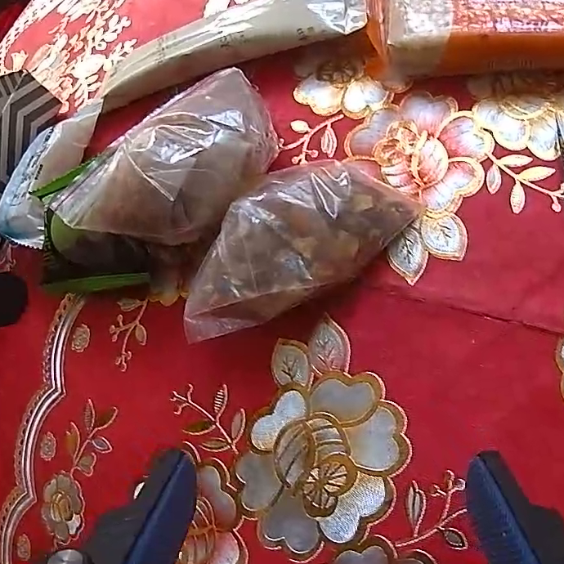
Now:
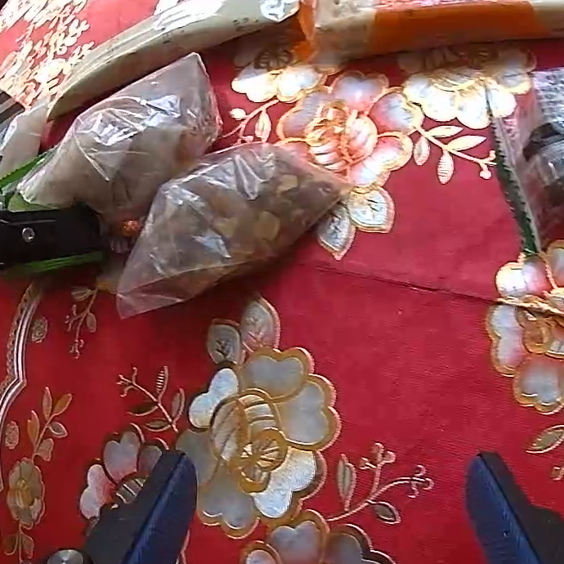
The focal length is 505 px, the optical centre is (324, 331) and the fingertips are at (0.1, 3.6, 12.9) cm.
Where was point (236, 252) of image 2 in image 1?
[317, 273]
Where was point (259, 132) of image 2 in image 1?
[325, 147]
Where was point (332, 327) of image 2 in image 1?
[403, 353]
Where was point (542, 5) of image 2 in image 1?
out of view
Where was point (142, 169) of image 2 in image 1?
[206, 187]
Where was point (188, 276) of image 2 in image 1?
[265, 298]
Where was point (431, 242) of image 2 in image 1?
[503, 272]
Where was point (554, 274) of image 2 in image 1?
out of view
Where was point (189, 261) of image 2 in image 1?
[266, 283]
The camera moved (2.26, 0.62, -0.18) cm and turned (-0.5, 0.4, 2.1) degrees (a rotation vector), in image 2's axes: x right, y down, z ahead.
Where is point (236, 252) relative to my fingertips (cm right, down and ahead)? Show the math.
Match in image 1: (317, 273)
Lens distortion: small
Corrected for the turn = (317, 273) rotated by (0.5, -0.4, -2.1) degrees = (311, 269)
Parallax in x = 311 - 236 = 75 px
Pixels from centre = 311 - 324 = -13 px
Depth = (focal length · move right - pixels from centre · move ahead) / parallax = (505 · 2.26 - (-13) · (-0.18)) / 75 = (1141.3 - 2.34) / 75 = 1138.96 / 75 = 15.2 cm
Right of the camera = (x - centre x) · depth / focal length = (236 - 324) · 15.2 / 505 = -2.6 cm
Down from the camera = (y - centre y) · depth / focal length = (252 - 331) · 15.2 / 505 = -2.4 cm
Offset = (right, down, depth) - fingertips = (-2.6, -2.4, 15.2) - (0.1, 3.6, 12.9) = (-2.7, -6.0, 2.3) cm
Is that point where the fingertips would close? no
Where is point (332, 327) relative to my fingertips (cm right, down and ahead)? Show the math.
Match in image 1: (403, 353)
Lens distortion: small
Corrected for the turn = (403, 353) rotated by (0.5, -0.4, -2.1) degrees = (400, 346)
Parallax in x = 400 - 332 = 68 px
Pixels from centre = 400 - 324 = 76 px
Depth = (focal length · move right - pixels from centre · move ahead) / parallax = (505 · 2.26 - 76 · (-0.18)) / 68 = (1141.3 - (-13.68)) / 68 = 1154.98 / 68 = 17.0 cm
Right of the camera = (x - centre x) · depth / focal length = (332 - 324) · 17.0 / 505 = 0.3 cm
Down from the camera = (y - centre y) · depth / focal length = (327 - 331) · 17.0 / 505 = -0.1 cm
Offset = (right, down, depth) - fingertips = (0.3, -0.1, 17.0) - (0.1, 3.6, 12.9) = (0.2, -3.7, 4.1) cm
Is that point where the fingertips would close? no
